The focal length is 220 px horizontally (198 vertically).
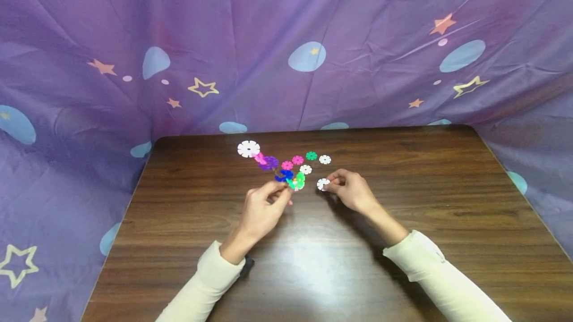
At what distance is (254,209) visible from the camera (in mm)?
371

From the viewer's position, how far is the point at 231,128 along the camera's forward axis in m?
0.669

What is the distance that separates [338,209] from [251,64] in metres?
0.417

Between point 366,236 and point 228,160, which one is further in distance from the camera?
point 228,160

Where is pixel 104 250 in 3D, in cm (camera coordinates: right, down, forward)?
(-39.7, 22.2, 49.8)

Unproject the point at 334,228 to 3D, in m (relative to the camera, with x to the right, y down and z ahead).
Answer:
(0.132, 0.176, 0.520)

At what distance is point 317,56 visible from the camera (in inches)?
16.48

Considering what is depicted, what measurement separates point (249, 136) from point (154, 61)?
35.3 centimetres

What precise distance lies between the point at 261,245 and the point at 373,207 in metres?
0.267

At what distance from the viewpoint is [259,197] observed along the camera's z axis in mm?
372

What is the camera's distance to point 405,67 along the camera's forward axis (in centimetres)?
44.3

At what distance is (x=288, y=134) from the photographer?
27.80 inches

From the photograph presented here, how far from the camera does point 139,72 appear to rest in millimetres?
393

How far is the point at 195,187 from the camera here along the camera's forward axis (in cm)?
60.2

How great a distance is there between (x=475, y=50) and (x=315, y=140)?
406 mm

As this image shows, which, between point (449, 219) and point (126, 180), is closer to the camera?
point (449, 219)

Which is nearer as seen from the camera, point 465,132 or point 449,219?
point 449,219

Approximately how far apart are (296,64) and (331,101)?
0.494ft

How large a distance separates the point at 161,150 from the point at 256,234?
489mm

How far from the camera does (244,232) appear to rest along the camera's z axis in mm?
375

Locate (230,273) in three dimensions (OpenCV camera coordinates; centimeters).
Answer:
(-8.2, 20.9, 37.1)

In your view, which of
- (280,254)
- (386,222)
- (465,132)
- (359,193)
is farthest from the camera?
(465,132)

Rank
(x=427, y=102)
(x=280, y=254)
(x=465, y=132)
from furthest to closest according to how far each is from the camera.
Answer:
(x=465, y=132) > (x=427, y=102) > (x=280, y=254)
